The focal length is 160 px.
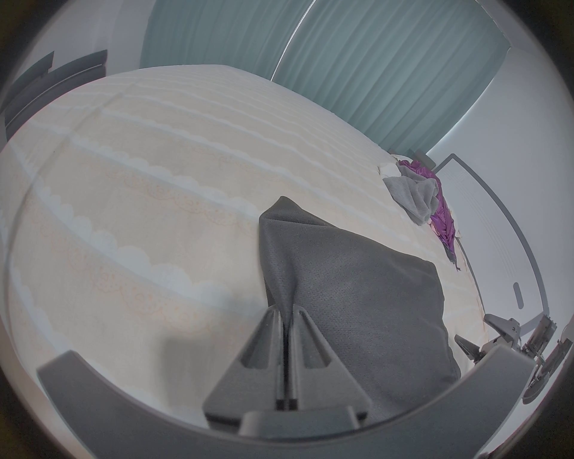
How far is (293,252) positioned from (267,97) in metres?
0.537

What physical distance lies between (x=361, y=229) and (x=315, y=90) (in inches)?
58.43

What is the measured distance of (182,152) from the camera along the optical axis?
0.136 m

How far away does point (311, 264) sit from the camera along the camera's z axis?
0.122 m

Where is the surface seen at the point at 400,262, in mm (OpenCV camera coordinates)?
(156, 45, 182)

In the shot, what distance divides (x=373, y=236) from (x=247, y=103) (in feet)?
1.283

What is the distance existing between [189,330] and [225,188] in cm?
11.6

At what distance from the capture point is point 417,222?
1.147ft

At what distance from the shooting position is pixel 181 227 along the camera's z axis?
0.327 ft

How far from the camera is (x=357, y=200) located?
0.789 feet

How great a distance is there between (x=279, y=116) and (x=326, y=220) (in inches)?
11.99

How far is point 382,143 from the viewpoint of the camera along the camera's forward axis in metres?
1.328

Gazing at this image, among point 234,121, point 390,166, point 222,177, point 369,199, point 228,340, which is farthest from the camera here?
point 390,166

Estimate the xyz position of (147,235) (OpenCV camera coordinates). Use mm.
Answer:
(-96, 4, 85)

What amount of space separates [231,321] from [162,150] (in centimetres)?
17.6

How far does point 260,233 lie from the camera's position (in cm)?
12.4

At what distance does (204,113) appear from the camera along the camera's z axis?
19.7cm

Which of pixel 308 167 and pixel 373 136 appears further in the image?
pixel 373 136

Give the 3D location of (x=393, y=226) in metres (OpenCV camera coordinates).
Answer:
(0.204, -0.007, 0.260)

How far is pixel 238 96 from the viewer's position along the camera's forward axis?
12.02 inches

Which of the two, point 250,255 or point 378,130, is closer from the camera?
point 250,255

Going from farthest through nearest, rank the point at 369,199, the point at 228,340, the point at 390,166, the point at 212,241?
the point at 390,166, the point at 369,199, the point at 212,241, the point at 228,340

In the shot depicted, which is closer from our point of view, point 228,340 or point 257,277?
point 228,340
